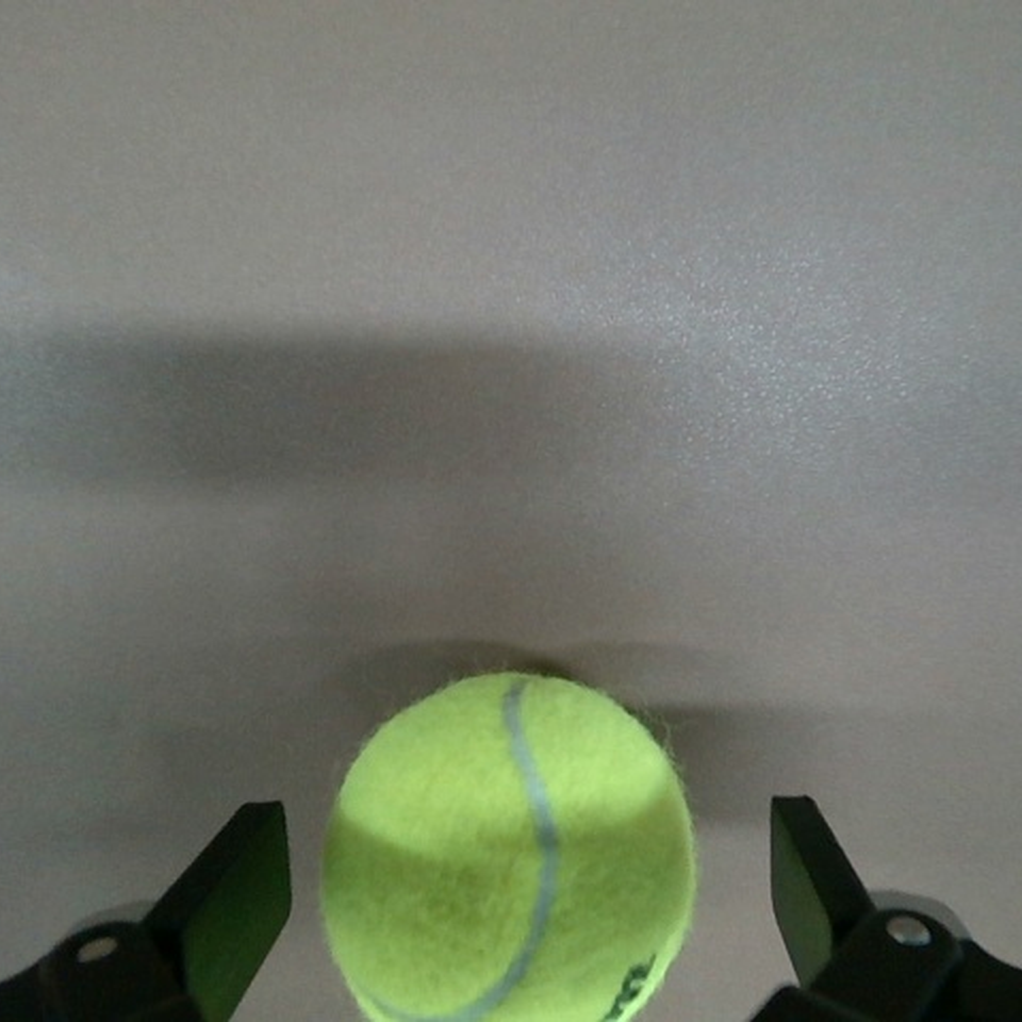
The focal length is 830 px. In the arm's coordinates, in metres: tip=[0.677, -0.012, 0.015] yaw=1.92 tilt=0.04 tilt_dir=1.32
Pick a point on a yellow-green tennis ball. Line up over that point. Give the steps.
Yellow-green tennis ball: at (512, 852)
Going straight down, the gripper lands at: (530, 814)
Gap right in the image ≈ -0.002 m
Gap up in the image ≈ 0.010 m (as if seen from straight overhead; perspective puts the point's pixel below the landing spot)
Image right, in the arm's axes = (cos(yaw), sin(yaw)) = (cos(1.92), sin(1.92)) = (-0.342, 0.940)
Image up, in the arm's axes = (-sin(yaw), cos(yaw)) = (-0.940, -0.342)
Move = gap right · image right + gap up · image up = -0.002 · (-0.342, 0.940) + 0.010 · (-0.940, -0.342) = (-0.009, -0.005) m
Target = tip + move = (0.677, -0.012) + (-0.009, -0.005) = (0.668, -0.017) m
Distance to move = √((-0.009)² + (-0.005)²) = 0.010 m
Lined up already (within 0.02 m)? 0.010 < 0.02, so yes
